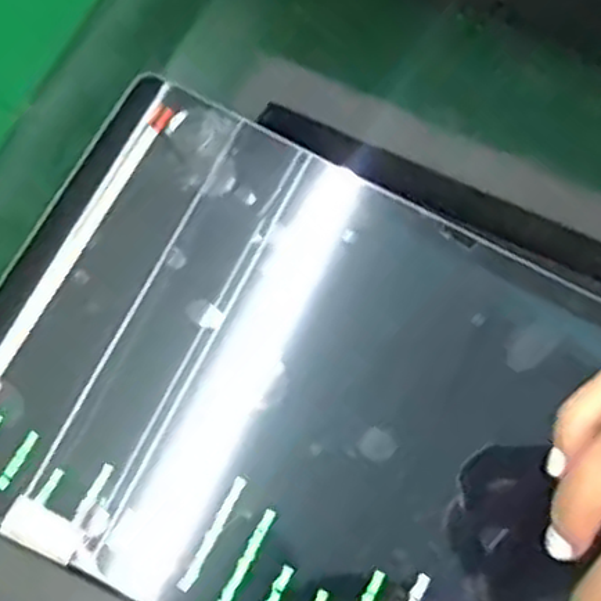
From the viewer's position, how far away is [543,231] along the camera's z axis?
335 millimetres

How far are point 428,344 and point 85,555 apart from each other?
136 mm

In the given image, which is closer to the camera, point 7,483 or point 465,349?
point 7,483

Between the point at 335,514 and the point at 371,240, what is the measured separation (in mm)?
98

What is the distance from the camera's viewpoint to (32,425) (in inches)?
11.33

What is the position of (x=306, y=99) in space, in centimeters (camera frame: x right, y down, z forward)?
(0.2, -7.7, 35.0)

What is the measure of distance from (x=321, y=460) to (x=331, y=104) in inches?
5.36

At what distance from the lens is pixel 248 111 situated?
1.175 ft

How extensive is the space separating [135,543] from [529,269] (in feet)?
0.55

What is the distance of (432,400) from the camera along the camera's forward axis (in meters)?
0.31

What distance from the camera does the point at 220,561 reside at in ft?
0.92

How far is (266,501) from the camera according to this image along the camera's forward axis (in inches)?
11.35

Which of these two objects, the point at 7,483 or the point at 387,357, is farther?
the point at 387,357

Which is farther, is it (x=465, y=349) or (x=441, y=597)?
(x=465, y=349)

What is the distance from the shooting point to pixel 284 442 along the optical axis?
29.6 cm

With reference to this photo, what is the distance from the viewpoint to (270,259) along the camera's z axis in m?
0.32

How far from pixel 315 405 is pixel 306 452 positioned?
0.054ft

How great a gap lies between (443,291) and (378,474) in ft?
0.23

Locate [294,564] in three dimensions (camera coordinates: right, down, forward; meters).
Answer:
(-0.002, 0.084, 0.282)

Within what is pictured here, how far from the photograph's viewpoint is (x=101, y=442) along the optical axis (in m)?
0.29

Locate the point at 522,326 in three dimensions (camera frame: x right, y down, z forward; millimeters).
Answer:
(78, 9, 318)
